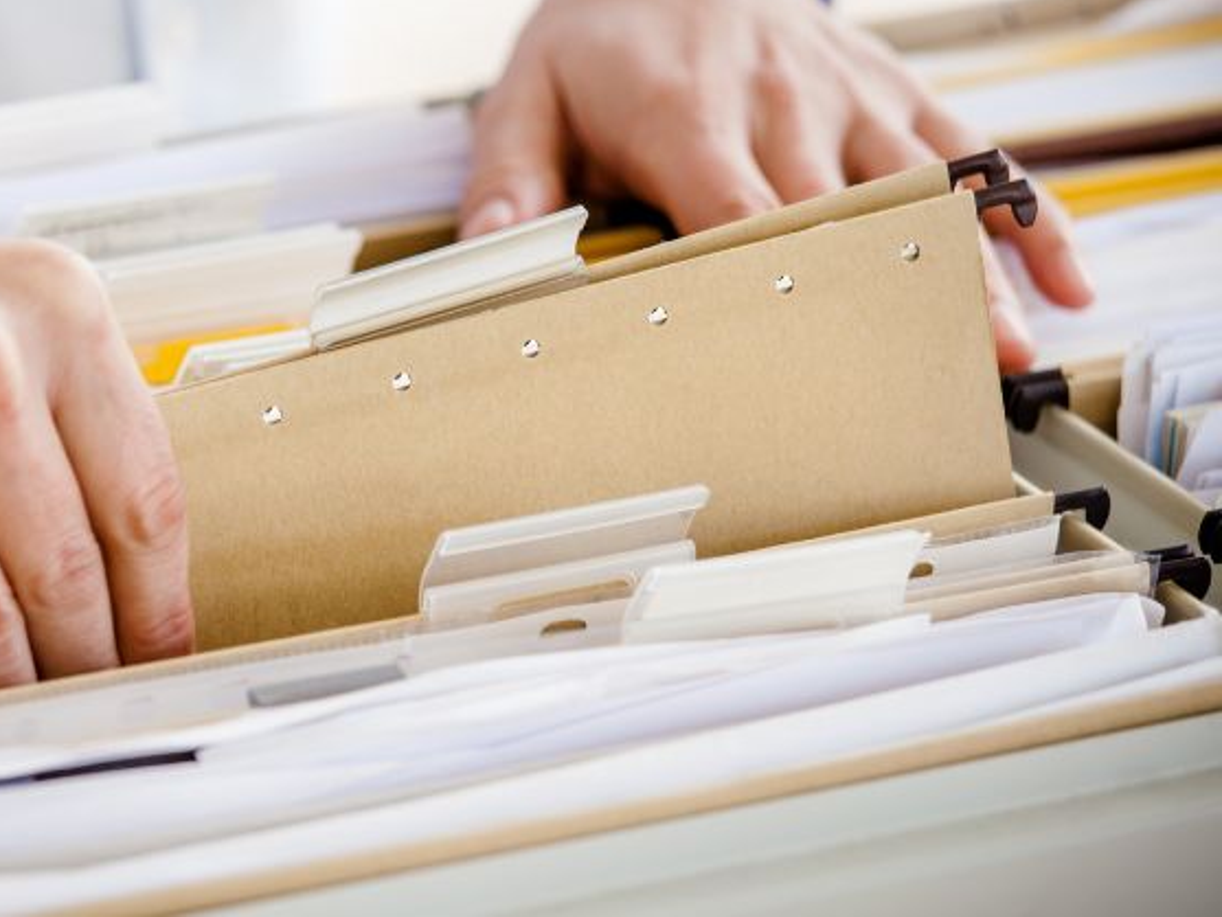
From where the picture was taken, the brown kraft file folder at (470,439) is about 60.3 centimeters away.
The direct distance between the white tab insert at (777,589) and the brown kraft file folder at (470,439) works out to 8.4 centimeters.
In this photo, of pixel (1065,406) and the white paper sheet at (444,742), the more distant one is pixel (1065,406).
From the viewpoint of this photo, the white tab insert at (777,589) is 55.9 centimeters away.
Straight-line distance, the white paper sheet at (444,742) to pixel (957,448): 15.9 centimeters.
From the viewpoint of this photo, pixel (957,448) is 61.9 centimeters away.
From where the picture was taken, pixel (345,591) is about 60.9 centimeters away.
